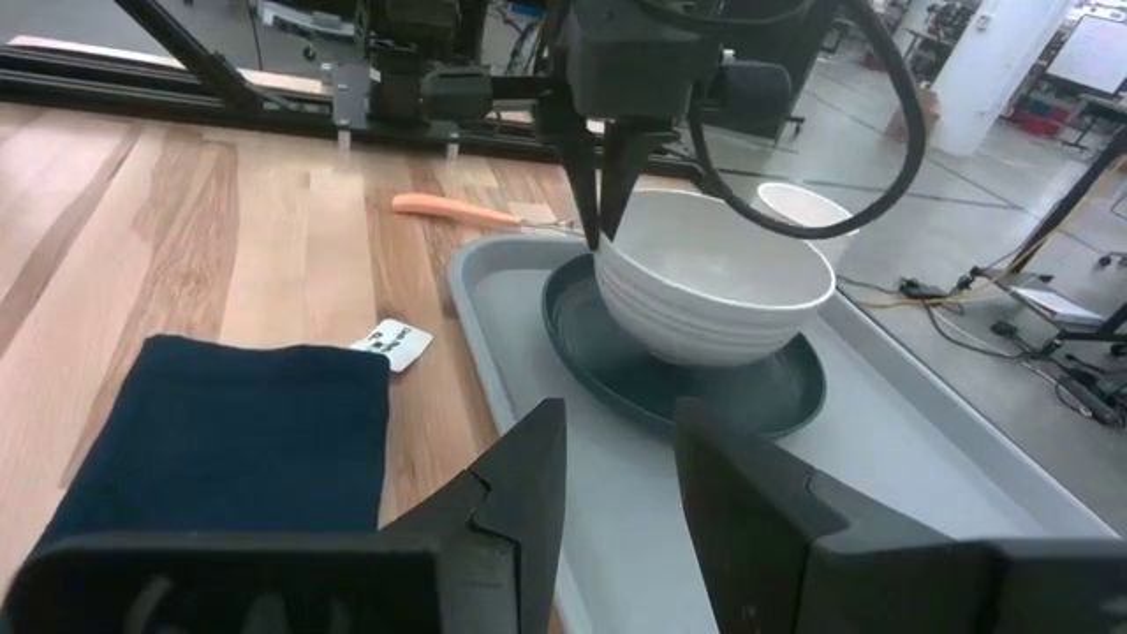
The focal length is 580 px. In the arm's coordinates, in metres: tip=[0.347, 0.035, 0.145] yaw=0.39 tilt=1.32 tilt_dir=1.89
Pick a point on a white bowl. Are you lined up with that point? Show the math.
White bowl: pixel (715, 280)
Spot straight below the gripper: below the picture
Gap right in the picture: about 0.127 m
Gap up in the picture: about 0.268 m
Picture right, in the arm's axes = (cos(yaw), sin(yaw)) = (cos(0.39), sin(0.39)) = (0.925, 0.380)
Picture up, in the arm's axes = (-sin(yaw), cos(yaw)) = (-0.380, 0.925)
Move = gap right * picture right + gap up * picture up = 0.127 * (0.925, 0.380) + 0.268 * (-0.380, 0.925) = (0.016, 0.296) m
Goal = tip + move = (0.347, 0.035) + (0.016, 0.296) = (0.363, 0.331) m
Distance to move = sqrt(0.016^2 + 0.296^2) = 0.296 m
Lined up (within 0.02 m)? 0.296 >= 0.02, so no
